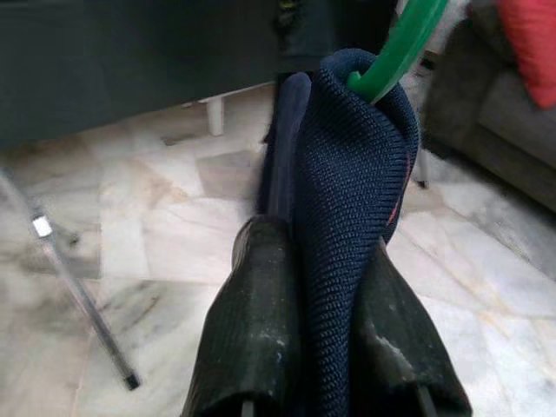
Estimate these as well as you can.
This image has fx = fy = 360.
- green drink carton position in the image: Not in frame.
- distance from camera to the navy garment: 0.062 m.
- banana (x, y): Not in the image.
